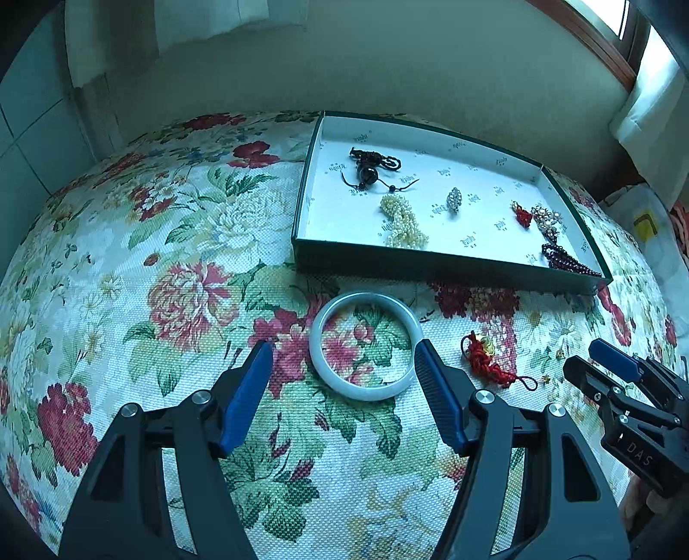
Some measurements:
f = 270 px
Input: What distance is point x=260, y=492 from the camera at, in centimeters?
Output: about 10.2cm
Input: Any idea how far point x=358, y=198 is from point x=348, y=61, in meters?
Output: about 0.306m
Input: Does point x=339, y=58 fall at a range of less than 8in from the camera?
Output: no
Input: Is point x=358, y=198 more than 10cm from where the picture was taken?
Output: yes
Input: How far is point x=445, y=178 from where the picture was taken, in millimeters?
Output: about 271mm
